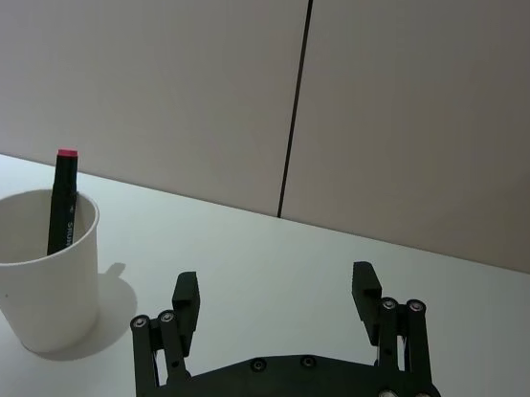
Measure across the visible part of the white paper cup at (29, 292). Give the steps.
Actual size ~ 13.0 cm
Endpoints: (29, 349), (31, 191)
Size in pixels = sqrt((31 - 29)**2 + (349 - 191)**2) = 158 px
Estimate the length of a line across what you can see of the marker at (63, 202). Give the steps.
Actual size ~ 1.8 cm
Endpoints: (50, 201), (74, 203)
Size in pixels = sqrt((74 - 50)**2 + (203 - 201)**2) = 24 px
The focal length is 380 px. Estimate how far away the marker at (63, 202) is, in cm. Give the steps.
Distance = focal length * actual size / size in pixels = 380 * 1.8 / 24 = 28.5 cm
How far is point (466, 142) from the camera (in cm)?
39.4
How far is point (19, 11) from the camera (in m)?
0.446
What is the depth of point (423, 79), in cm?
37.5
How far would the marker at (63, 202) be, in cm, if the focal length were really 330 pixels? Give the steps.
Distance = focal length * actual size / size in pixels = 330 * 1.8 / 24 = 24.8 cm
